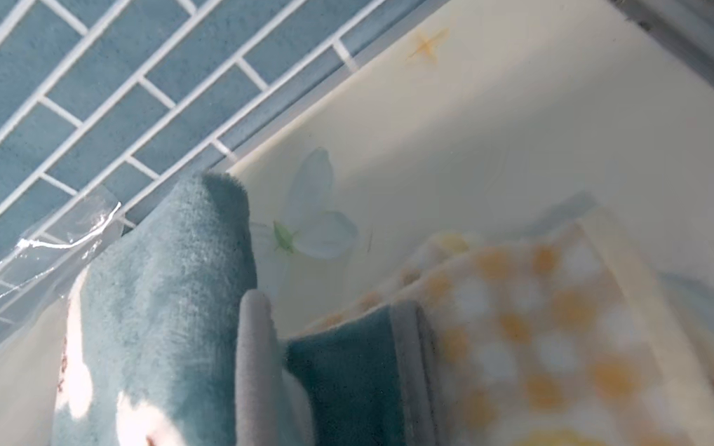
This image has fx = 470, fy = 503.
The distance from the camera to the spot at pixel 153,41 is 30.9 centimeters.
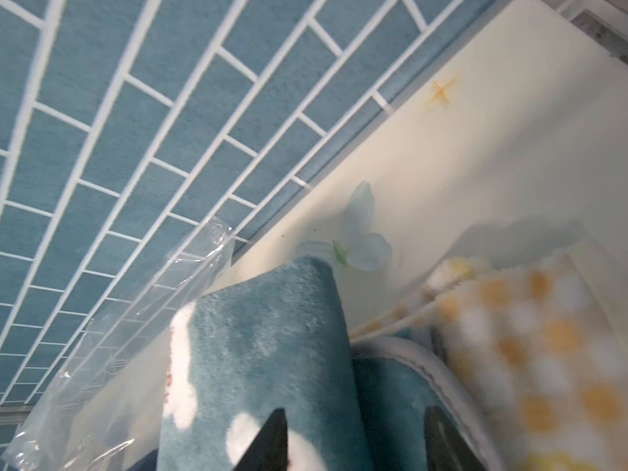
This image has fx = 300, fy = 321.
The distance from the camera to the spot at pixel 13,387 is 67.9 centimeters.
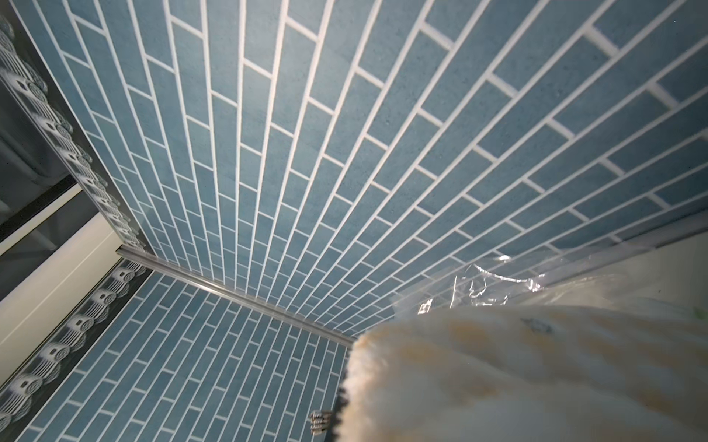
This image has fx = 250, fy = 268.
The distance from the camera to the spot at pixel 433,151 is 32.1 centimeters.
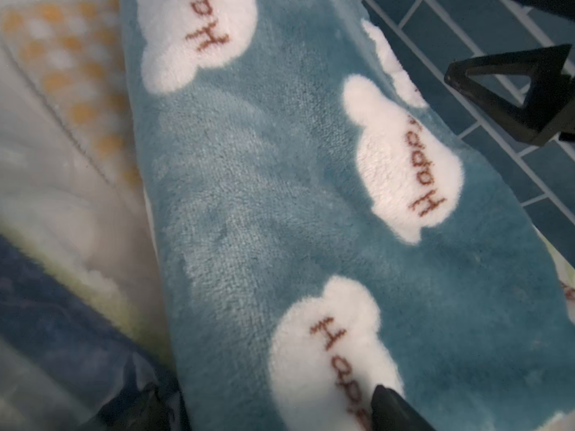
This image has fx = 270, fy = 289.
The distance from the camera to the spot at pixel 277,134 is 12.4 centimeters.
